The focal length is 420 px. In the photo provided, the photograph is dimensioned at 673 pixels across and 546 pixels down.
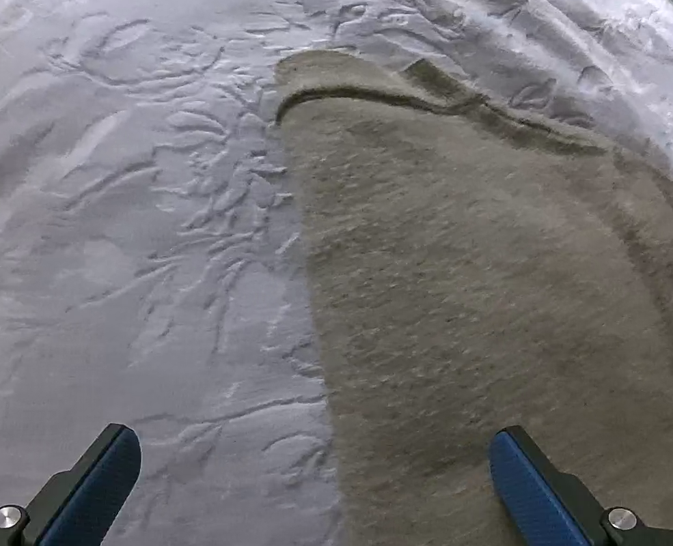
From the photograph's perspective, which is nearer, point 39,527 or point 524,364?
point 39,527

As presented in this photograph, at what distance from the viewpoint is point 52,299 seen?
0.142 metres

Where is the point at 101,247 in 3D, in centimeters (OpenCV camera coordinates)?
(-9.4, -1.2, 15.1)

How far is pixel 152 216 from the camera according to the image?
0.157m

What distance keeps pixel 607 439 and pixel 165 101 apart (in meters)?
0.231

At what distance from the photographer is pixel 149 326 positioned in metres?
0.145

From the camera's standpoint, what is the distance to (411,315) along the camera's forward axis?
0.418ft

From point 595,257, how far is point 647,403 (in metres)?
0.064

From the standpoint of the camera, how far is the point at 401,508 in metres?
0.111

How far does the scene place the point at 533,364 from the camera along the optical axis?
12.7 centimetres

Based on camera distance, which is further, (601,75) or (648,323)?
(601,75)

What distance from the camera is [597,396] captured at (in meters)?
0.129

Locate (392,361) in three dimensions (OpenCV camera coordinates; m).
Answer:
(0.017, 0.026, 0.123)

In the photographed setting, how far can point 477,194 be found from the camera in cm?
15.0

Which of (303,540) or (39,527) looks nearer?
(39,527)

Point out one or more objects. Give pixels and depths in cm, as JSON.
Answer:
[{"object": "pale lilac embossed bedspread", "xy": [70, 216], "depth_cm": 15.2}, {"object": "grey-brown fuzzy garment", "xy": [481, 284], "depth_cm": 13.3}]

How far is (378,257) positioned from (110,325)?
10.2 cm
